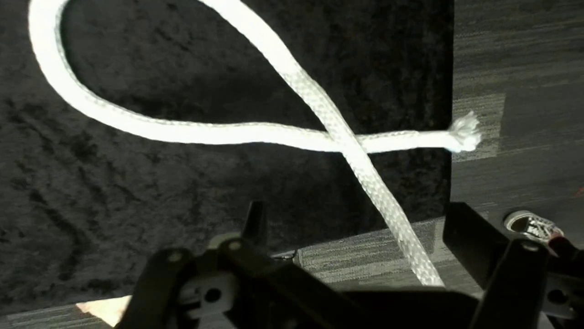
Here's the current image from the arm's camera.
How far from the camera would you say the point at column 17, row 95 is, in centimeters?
21.0 cm
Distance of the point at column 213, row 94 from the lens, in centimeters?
22.3 cm
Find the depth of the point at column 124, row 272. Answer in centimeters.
27.5 cm
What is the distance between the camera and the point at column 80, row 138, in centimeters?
22.5 cm
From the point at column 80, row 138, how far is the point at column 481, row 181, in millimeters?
1534 mm
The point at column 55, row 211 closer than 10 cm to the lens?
No
